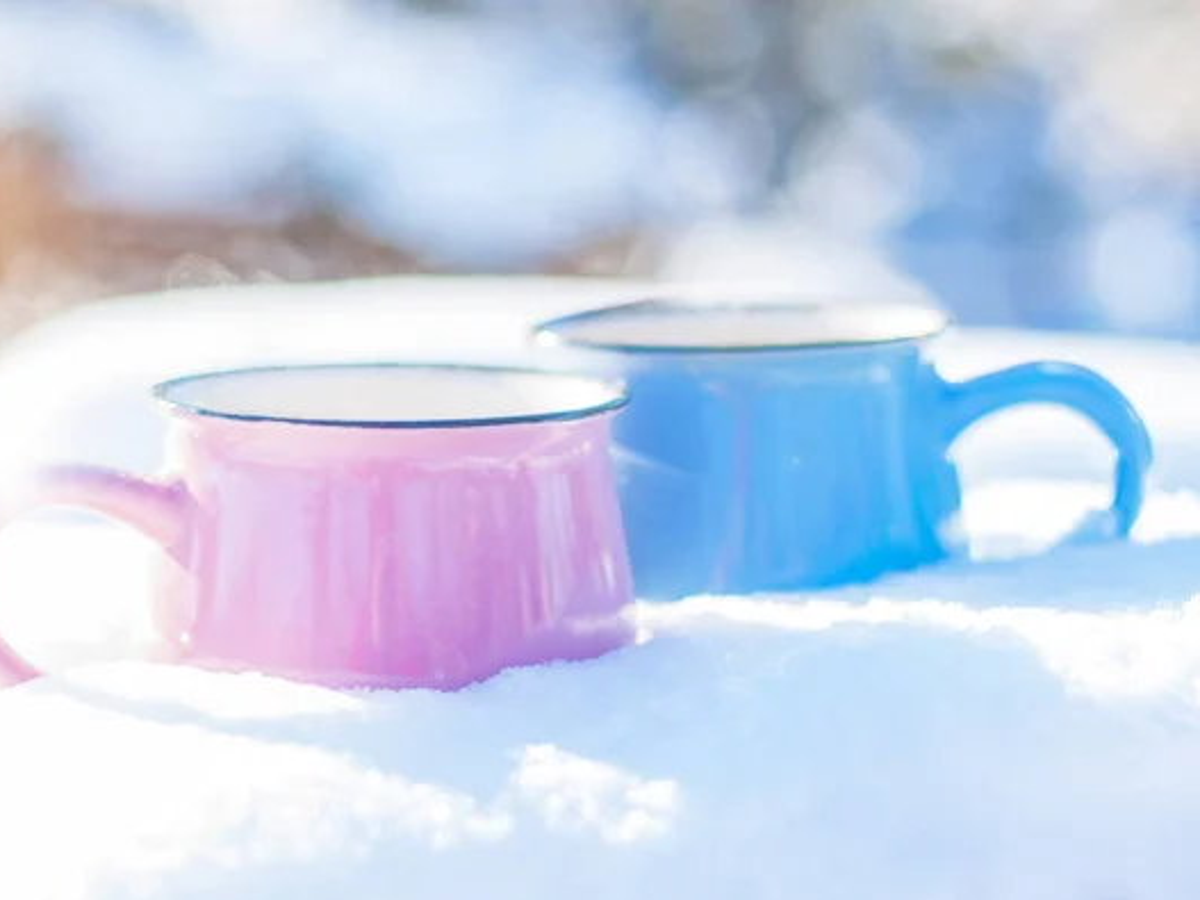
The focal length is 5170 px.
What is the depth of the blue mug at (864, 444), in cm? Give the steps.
Endpoints: (615, 468), (1147, 429)
Real size ≈ 10.3 cm
Apparent size = √((1147 - 615)² + (468 - 429)²) = 533 px
Distance = focal length · real size / apparent size = 5170 · 10.3 / 533 = 99.9 cm
